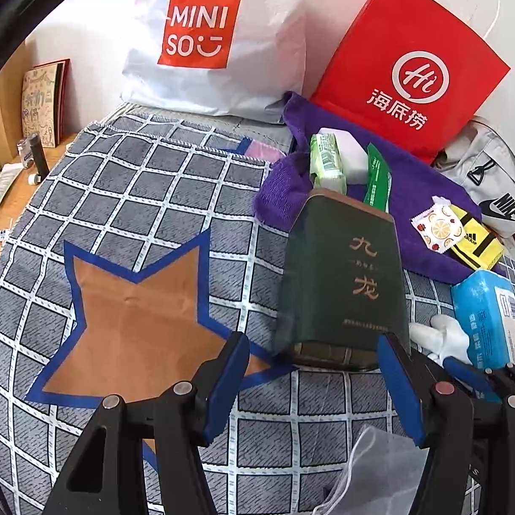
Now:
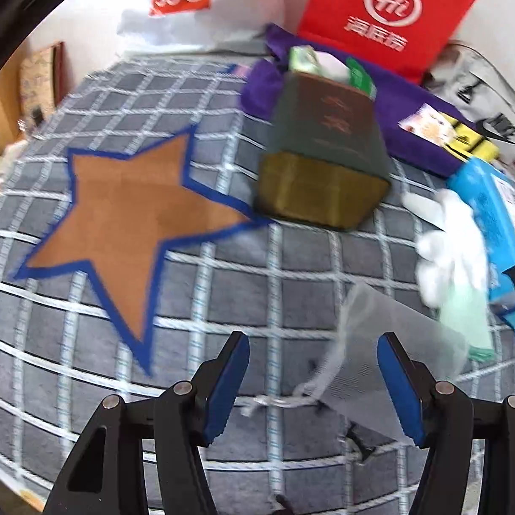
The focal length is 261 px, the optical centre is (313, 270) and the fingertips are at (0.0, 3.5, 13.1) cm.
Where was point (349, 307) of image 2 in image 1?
[356, 443]
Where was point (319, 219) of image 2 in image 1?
[334, 360]
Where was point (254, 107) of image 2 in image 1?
[270, 216]
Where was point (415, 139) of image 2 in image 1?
[428, 250]
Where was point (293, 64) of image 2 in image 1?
[316, 167]
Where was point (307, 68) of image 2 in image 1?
[331, 177]
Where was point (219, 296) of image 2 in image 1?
[246, 444]
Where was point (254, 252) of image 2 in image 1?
[275, 400]
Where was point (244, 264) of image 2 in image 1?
[267, 412]
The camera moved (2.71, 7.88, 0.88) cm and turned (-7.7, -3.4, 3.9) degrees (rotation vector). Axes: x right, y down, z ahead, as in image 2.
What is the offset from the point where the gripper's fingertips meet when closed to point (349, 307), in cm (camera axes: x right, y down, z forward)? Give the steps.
In image 1: (356, 443)
Lens distortion: too large to triangulate
Depth by eye ~ 16.9 cm
Right of the camera = (x - centre x) * depth / focal length = (349 - 313) * 16.9 / 261 = 2.3 cm
Down from the camera = (y - centre y) * depth / focal length = (307 - 270) * 16.9 / 261 = 2.4 cm
From the fingertips = (right, down, depth) - fingertips = (2.3, 2.4, 16.9) - (0.0, 3.5, 13.1) = (2.3, -1.1, 3.8) cm
Is that point where the fingertips would close? no
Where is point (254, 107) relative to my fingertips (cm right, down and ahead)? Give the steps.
In image 1: (270, 216)
Lens distortion: too large to triangulate
Depth by eye ~ 20.6 cm
Right of the camera ~ -5.5 cm
Down from the camera ~ -15.3 cm
From the fingertips = (right, down, depth) - fingertips = (-5.5, -15.3, 20.6) - (0.0, 3.5, 13.1) = (-5.5, -18.8, 7.5) cm
Is that point where the fingertips would close? no
